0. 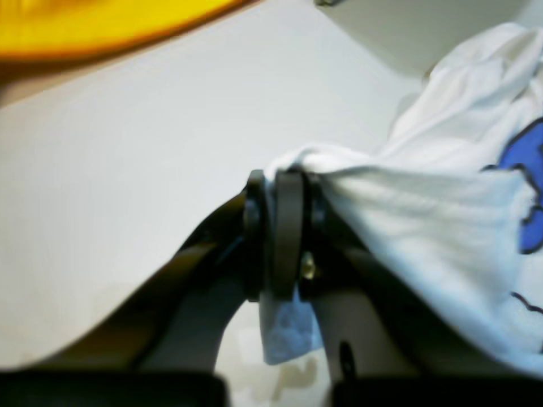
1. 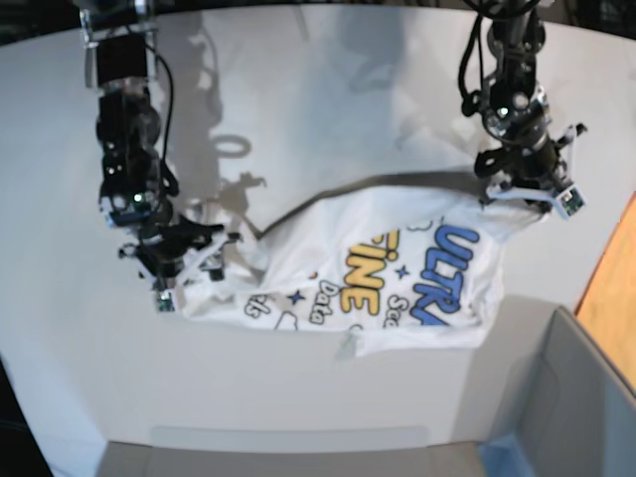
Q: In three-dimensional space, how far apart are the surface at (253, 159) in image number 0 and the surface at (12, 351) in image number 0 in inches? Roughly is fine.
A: 8
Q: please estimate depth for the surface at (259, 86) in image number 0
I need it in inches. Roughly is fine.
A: 11
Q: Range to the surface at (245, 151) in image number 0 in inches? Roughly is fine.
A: 10
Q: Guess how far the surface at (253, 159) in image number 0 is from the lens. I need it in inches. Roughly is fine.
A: 10
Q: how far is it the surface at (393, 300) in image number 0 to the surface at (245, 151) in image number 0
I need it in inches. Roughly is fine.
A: 8
